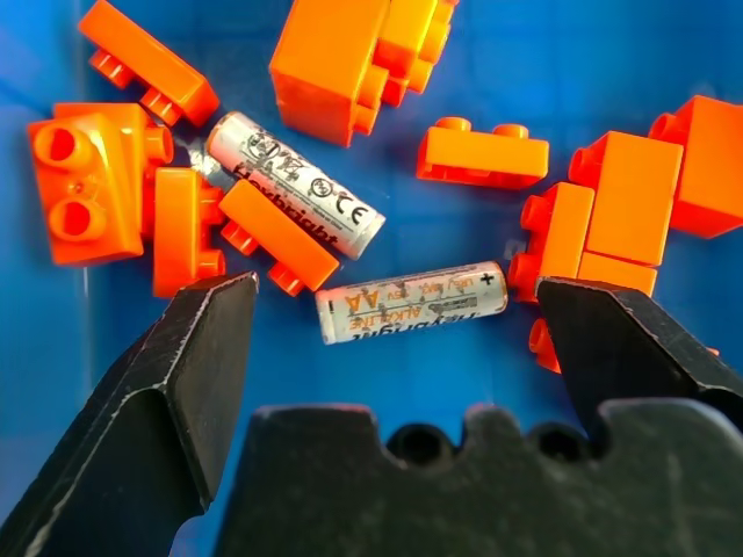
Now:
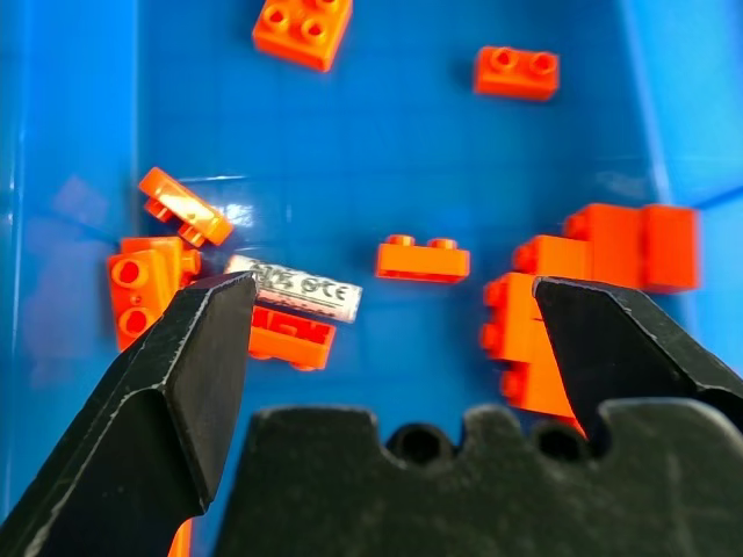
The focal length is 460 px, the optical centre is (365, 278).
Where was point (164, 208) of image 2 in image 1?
[120, 65]
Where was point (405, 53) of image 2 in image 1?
out of view
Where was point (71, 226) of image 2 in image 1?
out of view
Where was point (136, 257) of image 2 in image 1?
[72, 124]
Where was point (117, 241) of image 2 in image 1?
[48, 106]
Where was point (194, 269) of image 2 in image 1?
[164, 155]
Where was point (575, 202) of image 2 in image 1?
[691, 83]
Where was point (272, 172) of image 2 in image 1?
[276, 21]
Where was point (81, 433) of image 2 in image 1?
on the gripper
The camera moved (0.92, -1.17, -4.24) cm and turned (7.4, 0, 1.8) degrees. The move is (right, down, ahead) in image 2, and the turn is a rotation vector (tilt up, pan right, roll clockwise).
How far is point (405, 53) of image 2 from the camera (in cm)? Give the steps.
In image 1: out of view, so can't triangulate
Estimated depth ≈ 18.4 cm
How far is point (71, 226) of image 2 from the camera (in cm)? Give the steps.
In image 1: out of view, so can't triangulate
Estimated depth ≈ 12.6 cm
